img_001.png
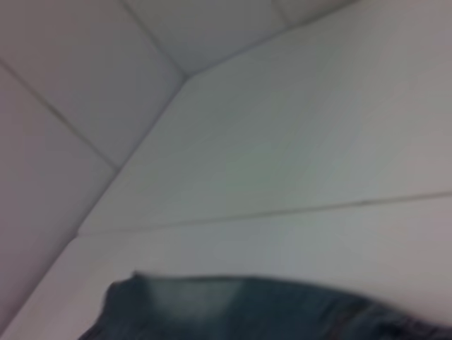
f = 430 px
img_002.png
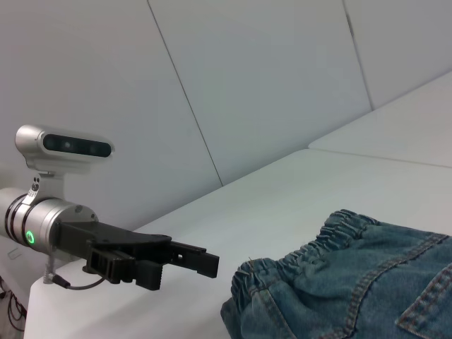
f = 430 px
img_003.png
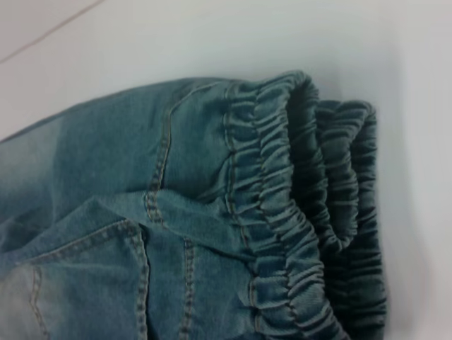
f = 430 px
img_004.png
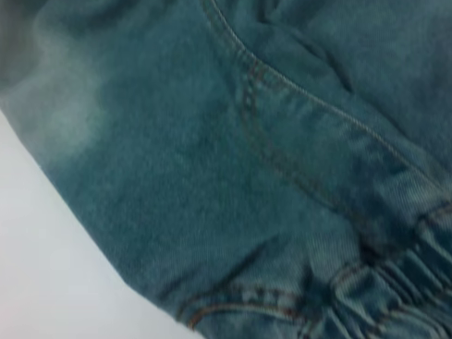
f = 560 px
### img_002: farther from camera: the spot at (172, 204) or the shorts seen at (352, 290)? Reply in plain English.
The spot at (172, 204) is further.

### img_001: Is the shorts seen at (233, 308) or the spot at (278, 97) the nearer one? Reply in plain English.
The shorts seen at (233, 308) is in front.

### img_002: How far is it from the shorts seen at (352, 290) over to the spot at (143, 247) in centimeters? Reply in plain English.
Looks like 18.7 cm.

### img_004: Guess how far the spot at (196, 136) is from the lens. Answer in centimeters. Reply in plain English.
Roughly 32.8 cm from the viewpoint.

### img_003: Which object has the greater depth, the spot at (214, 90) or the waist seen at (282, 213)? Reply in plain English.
Probably the spot at (214, 90).

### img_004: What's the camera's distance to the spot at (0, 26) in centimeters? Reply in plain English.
About 44.7 cm from the camera.

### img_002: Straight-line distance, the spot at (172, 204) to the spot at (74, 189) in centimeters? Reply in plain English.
About 19.0 cm apart.

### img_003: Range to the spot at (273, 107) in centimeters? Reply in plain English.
That's 21.0 cm.

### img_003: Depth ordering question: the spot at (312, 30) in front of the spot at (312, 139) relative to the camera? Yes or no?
No.

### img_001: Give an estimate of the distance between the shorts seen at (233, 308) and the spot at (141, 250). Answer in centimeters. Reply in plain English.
Looks like 29.1 cm.

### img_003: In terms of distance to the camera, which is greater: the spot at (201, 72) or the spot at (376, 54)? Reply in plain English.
The spot at (201, 72) is more distant.

